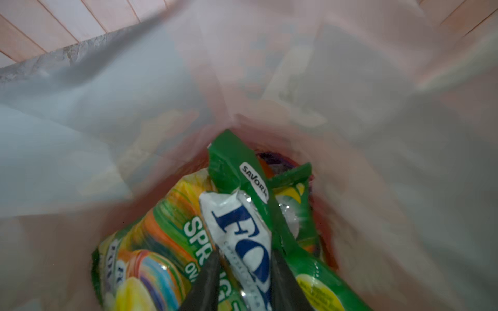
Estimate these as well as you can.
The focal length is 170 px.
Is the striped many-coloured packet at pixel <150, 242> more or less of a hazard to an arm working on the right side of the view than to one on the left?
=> less
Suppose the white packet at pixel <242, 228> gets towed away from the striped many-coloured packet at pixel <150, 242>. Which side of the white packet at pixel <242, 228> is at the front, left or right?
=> right
